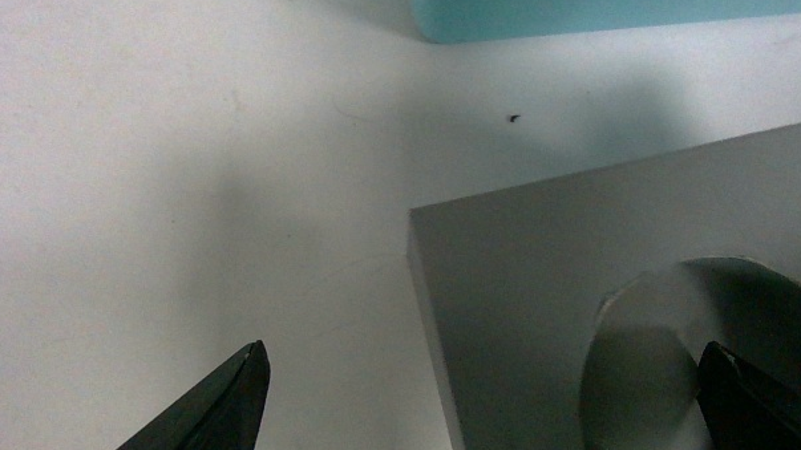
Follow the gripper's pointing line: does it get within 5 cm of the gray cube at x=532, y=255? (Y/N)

Y

